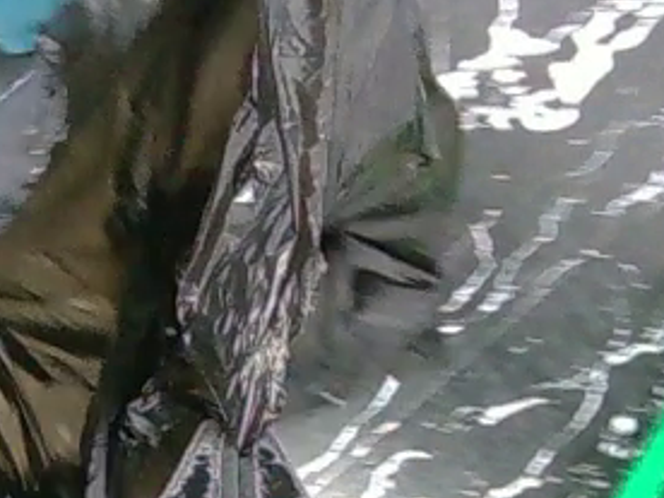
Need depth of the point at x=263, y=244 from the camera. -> approximately 138 millimetres
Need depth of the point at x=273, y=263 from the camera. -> approximately 138 millimetres
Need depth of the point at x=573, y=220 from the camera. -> approximately 452 millimetres
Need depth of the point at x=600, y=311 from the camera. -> approximately 441 millimetres
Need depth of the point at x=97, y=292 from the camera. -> approximately 153 millimetres
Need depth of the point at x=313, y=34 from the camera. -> approximately 140 millimetres
